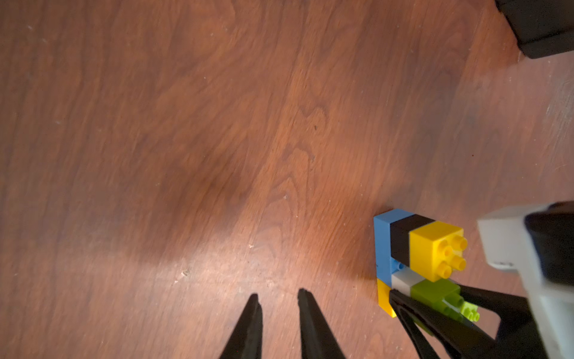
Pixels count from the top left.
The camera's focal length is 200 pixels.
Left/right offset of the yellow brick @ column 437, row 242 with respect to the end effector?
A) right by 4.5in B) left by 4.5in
A
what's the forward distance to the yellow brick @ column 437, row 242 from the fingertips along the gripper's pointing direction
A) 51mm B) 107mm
A
